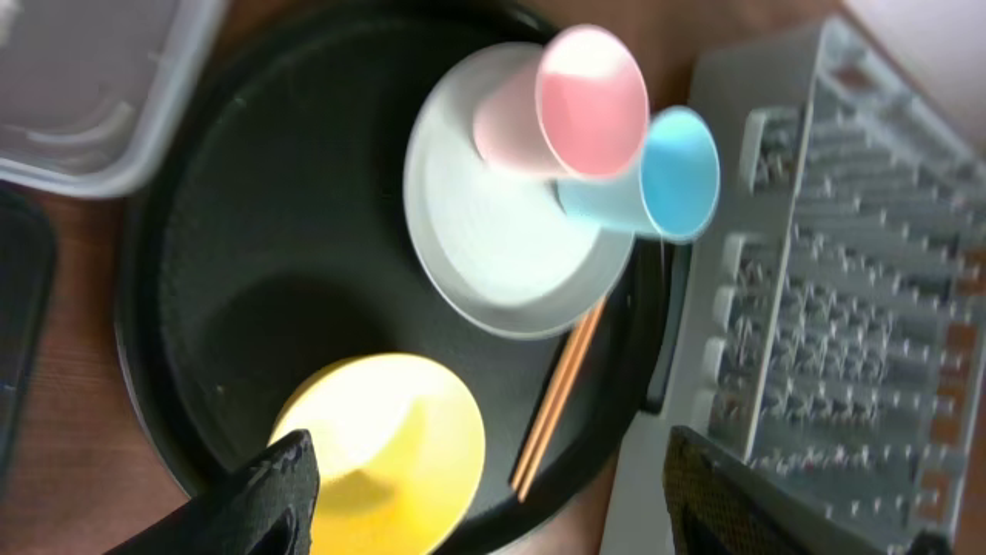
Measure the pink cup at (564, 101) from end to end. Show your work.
Actual size ≈ 9.6 cm
Edges: (481, 101), (647, 101)
Size in the image = 647 - 481 = 166 px
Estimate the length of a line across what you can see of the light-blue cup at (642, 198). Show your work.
Actual size ≈ 8.4 cm
Edges: (603, 226), (715, 149)
Size in the image = √((715 - 603)² + (226 - 149)²) = 136 px
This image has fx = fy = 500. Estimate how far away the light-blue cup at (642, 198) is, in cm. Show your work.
Depth = focal length · actual size / size in the image = 500 · 8.4 / 136 = 30.9 cm
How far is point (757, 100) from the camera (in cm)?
38.4
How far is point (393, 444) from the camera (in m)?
0.298
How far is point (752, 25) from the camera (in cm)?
47.6
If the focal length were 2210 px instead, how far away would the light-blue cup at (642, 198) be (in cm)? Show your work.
Depth = focal length · actual size / size in the image = 2210 · 8.4 / 136 = 136.5 cm
